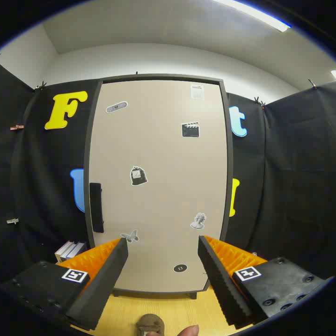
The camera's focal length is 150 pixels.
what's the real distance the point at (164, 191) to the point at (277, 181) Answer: 0.986 metres
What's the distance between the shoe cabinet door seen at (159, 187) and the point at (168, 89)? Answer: 0.311 metres
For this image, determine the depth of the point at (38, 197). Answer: 0.719 metres
